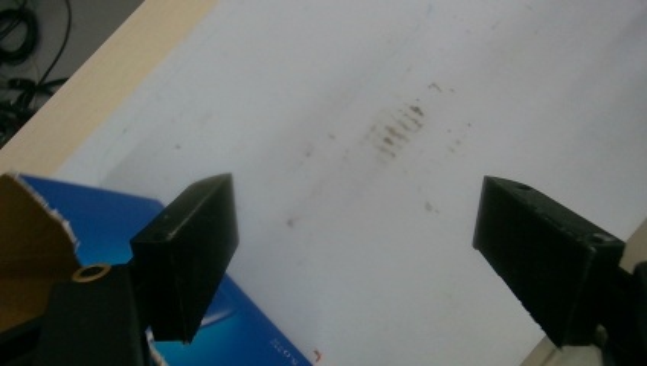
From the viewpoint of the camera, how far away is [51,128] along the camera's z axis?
411mm

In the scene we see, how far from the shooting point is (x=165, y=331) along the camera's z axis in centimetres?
7.4

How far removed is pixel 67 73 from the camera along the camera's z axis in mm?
1260

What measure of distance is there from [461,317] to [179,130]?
360 mm

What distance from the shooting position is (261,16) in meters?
0.39

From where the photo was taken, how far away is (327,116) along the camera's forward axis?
362mm

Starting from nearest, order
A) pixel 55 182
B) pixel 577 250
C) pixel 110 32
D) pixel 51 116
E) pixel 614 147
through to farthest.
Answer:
pixel 577 250 → pixel 55 182 → pixel 614 147 → pixel 51 116 → pixel 110 32

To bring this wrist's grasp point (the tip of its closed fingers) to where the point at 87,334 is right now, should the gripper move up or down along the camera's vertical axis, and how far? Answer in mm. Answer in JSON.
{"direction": "down", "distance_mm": 16}

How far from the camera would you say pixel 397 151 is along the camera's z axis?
1.146ft

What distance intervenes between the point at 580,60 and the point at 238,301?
1.409 feet

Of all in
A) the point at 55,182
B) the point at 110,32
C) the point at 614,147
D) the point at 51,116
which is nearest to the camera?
the point at 55,182

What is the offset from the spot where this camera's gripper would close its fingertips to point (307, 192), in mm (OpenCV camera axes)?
(-27, 3, 239)

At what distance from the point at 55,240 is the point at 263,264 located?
184 mm

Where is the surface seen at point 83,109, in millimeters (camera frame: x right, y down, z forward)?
(-300, -93, 409)

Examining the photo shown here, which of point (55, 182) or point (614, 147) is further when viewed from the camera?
point (614, 147)

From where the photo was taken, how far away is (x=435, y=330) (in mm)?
323

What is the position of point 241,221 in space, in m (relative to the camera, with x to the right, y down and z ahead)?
(-0.088, 0.041, 0.355)

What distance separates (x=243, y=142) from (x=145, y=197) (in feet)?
0.38

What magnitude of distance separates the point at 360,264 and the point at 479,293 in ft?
0.39

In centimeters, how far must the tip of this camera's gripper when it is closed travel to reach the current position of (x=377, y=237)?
23.6

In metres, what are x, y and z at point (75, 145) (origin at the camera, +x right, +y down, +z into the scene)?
(-0.305, -0.046, 0.403)

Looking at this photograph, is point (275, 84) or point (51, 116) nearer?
point (275, 84)

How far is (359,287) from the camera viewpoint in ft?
1.10

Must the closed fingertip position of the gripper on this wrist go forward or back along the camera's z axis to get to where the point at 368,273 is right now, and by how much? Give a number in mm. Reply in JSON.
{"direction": "forward", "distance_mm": 222}

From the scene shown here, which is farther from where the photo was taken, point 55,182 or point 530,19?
point 530,19

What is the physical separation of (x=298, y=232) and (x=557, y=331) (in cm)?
28.7

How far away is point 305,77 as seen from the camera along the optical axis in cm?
37.0
